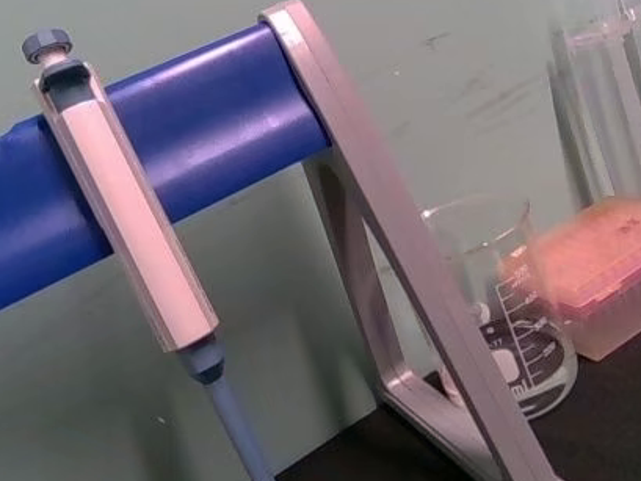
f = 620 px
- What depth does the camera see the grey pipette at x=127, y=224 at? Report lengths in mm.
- 240 millimeters
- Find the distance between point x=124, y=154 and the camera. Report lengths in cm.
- 24.1 centimeters
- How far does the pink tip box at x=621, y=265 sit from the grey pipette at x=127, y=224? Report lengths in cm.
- 36.2 centimeters
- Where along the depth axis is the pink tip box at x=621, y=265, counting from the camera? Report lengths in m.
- 0.449 meters
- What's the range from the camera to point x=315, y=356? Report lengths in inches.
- 19.5 inches
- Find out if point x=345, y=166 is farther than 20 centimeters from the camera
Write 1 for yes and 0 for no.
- 1
